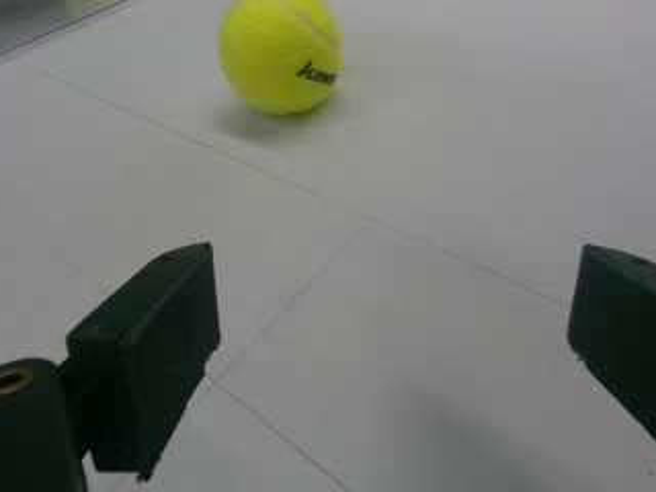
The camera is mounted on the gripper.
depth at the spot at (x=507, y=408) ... 13.4 cm
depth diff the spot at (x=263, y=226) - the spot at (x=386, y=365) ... 5.2 cm
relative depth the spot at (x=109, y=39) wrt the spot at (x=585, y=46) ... 9.1 cm
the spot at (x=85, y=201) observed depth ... 22.9 cm
